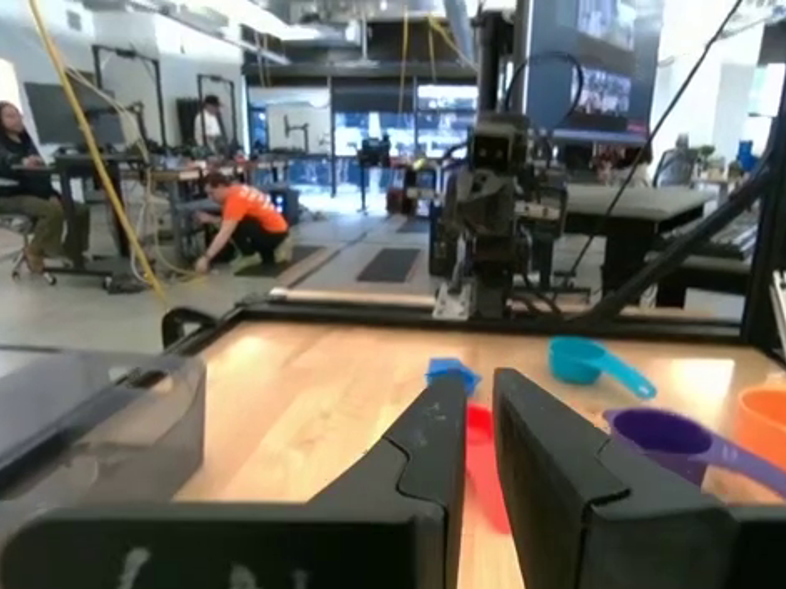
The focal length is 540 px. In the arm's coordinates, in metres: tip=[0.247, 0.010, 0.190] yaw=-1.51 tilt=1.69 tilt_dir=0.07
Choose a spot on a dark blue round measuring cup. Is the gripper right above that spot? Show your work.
Dark blue round measuring cup: at (671, 439)
Where the gripper would land: below the image
Error right in the image ≈ 0.189 m
Error up in the image ≈ 0.298 m
Image right, in the arm's axes = (cos(yaw), sin(yaw)) = (cos(-1.51), sin(-1.51)) = (0.061, -0.998)
Image up, in the arm's axes = (-sin(yaw), cos(yaw)) = (0.998, 0.061)
Move = error right × image right + error up × image up = 0.189 × (0.061, -0.998) + 0.298 × (0.998, 0.061) = (0.309, -0.170) m
Target = tip + move = (0.247, 0.010) + (0.309, -0.170) = (0.556, -0.160) m
Distance to move = √(0.309² + (-0.170)²) = 0.353 m
Lined up (within 0.02 m)? 0.353 ≥ 0.02, so no
